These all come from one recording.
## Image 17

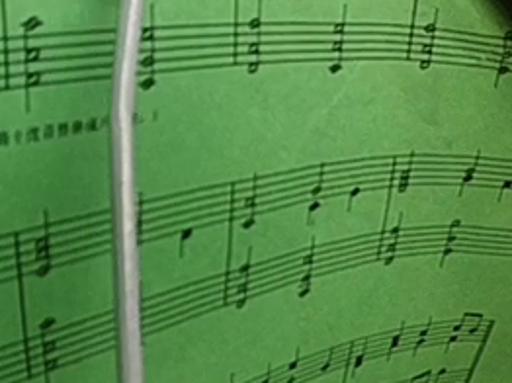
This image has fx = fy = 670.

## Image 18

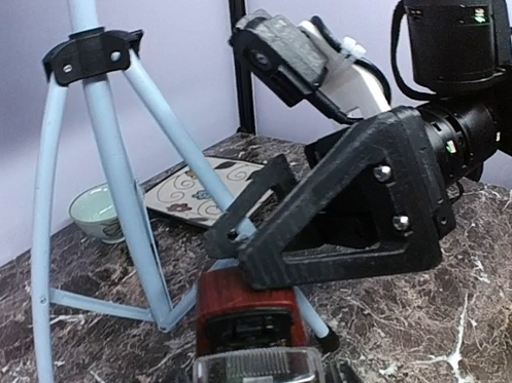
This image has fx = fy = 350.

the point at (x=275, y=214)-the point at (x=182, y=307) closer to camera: the point at (x=275, y=214)
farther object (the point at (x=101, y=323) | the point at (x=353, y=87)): the point at (x=101, y=323)
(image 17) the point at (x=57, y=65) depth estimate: 8.6cm
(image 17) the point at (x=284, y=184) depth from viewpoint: 12.1cm
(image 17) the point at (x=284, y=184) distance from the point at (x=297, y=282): 2.2cm
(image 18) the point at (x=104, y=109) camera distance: 21.6cm
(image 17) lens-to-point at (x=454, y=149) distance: 13.6cm
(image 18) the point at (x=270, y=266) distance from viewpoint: 12.6cm
